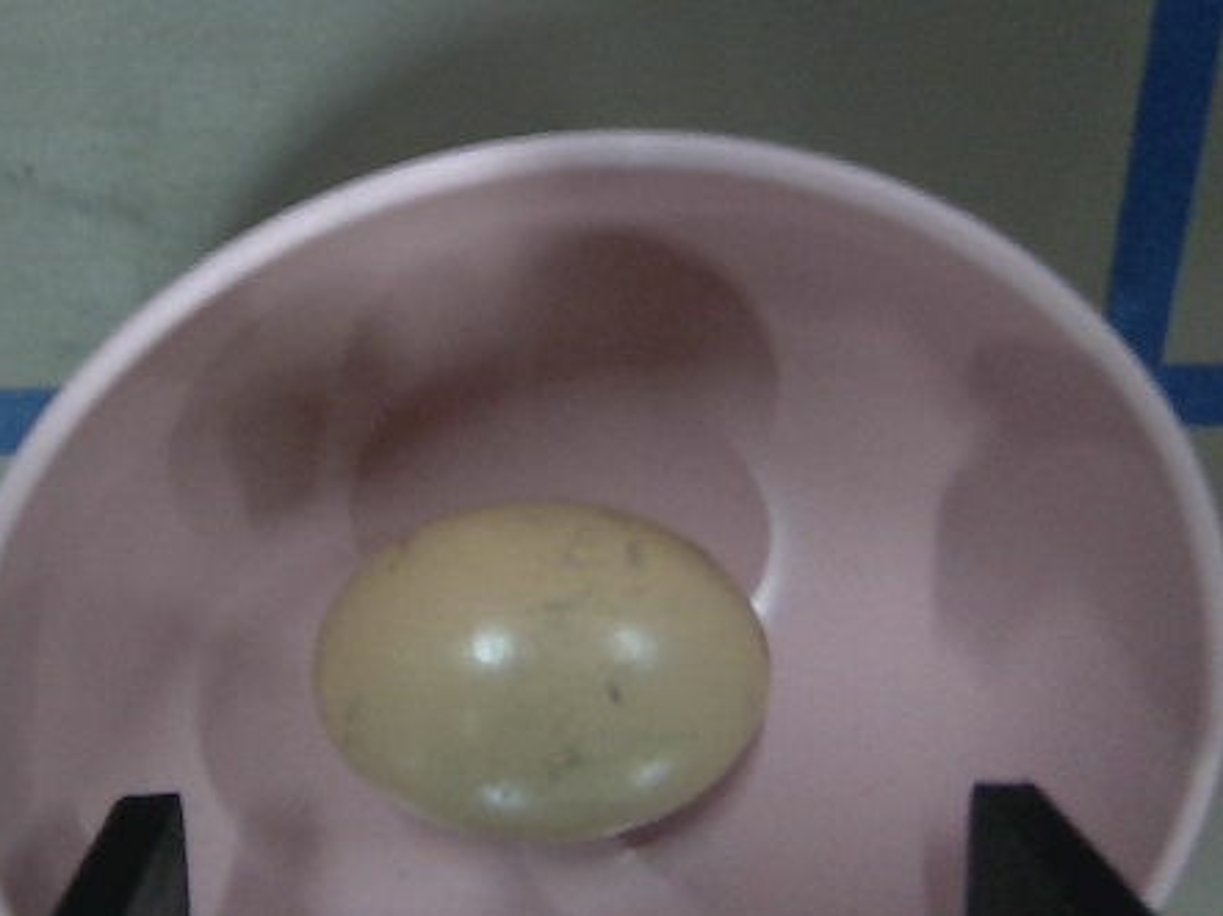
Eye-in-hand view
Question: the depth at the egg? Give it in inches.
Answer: around 5.4 in

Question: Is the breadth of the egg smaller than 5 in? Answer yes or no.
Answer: yes

